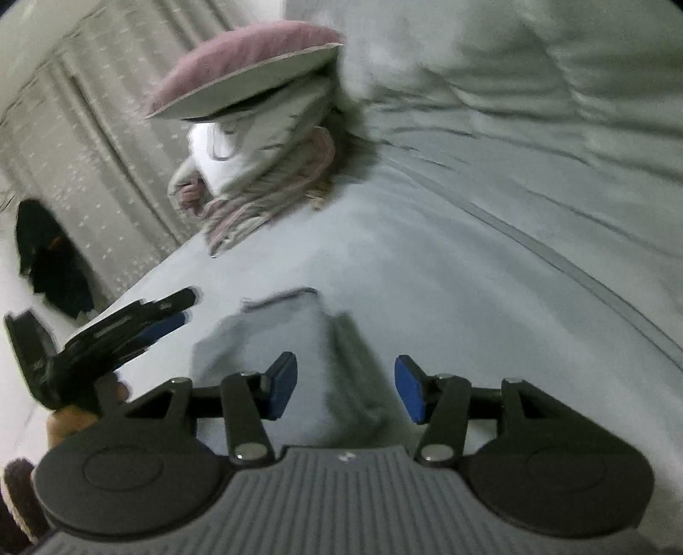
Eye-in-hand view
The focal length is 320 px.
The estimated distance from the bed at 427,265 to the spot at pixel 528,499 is 268mm.
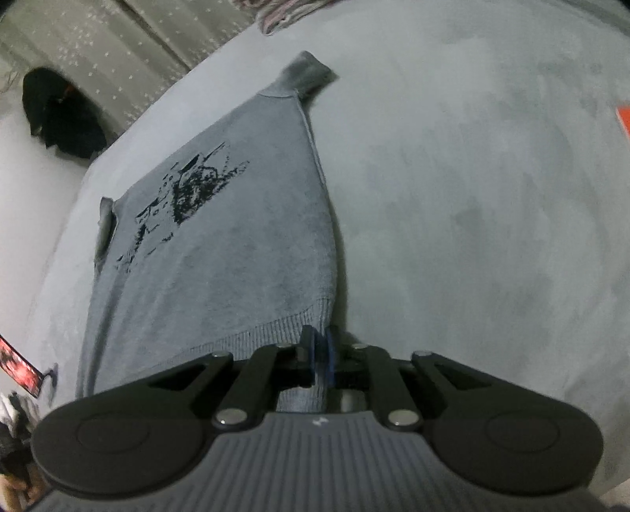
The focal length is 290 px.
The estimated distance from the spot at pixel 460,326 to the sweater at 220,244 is 190mm.
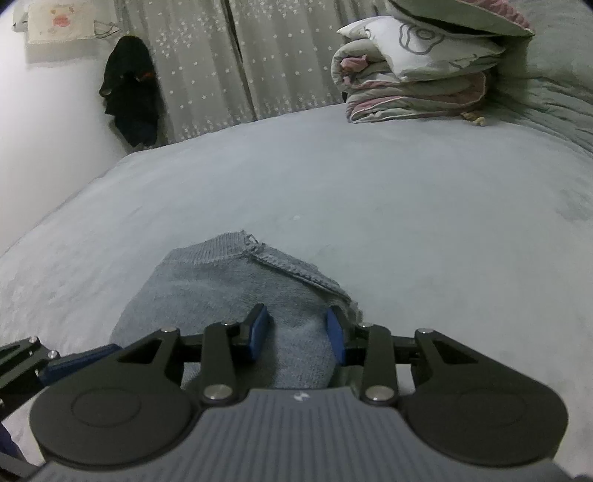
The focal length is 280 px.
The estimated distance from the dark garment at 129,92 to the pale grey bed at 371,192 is 2422mm.
